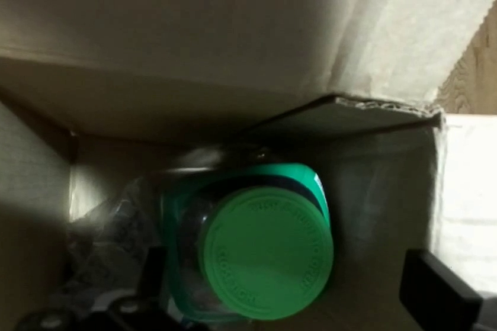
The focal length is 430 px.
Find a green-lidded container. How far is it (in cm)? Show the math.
Position in the image: (247, 238)
Edge pixels: (240, 168), (256, 318)
Span in the image = sqrt((256 - 240)^2 + (318 - 168)^2) = 151 px
True span ≈ 7.1 cm
Depth = focal length * true span / span in the image = 430 * 7.1 / 151 = 20.2 cm
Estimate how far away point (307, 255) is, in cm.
19.2
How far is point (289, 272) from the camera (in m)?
0.191
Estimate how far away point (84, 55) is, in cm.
13.1
